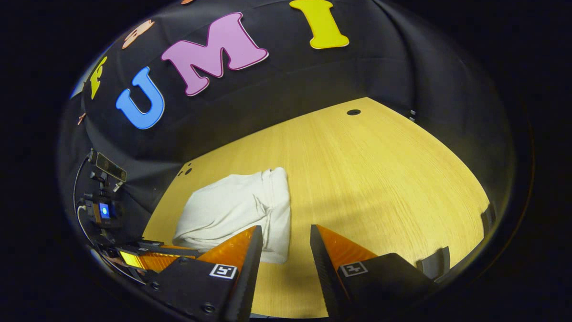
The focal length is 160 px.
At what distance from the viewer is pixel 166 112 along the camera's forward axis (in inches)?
21.32

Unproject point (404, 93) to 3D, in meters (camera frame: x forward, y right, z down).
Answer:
(0.532, 0.606, -0.392)

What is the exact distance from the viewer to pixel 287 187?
33.3 centimetres

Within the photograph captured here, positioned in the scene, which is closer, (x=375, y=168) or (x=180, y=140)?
(x=375, y=168)

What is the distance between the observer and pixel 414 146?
281mm

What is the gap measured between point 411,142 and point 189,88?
31.89 inches

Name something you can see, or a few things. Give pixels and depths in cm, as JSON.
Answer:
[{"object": "counter", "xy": [383, 177], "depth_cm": 26.5}, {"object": "trousers", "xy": [237, 209], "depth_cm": 32.2}]

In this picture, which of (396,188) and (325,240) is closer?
(325,240)

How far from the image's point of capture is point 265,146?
0.58m

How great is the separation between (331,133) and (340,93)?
29.0 centimetres

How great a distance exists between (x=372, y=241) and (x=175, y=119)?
34.41 inches

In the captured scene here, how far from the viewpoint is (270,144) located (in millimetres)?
579

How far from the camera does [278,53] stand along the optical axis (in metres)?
0.43

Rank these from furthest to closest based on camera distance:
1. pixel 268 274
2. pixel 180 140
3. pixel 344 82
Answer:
pixel 180 140 → pixel 344 82 → pixel 268 274

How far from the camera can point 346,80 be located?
1.789ft

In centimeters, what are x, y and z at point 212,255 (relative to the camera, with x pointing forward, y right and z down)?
(8.2, -5.3, 7.7)

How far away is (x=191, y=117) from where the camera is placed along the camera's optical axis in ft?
1.99

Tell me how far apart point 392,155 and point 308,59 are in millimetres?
482
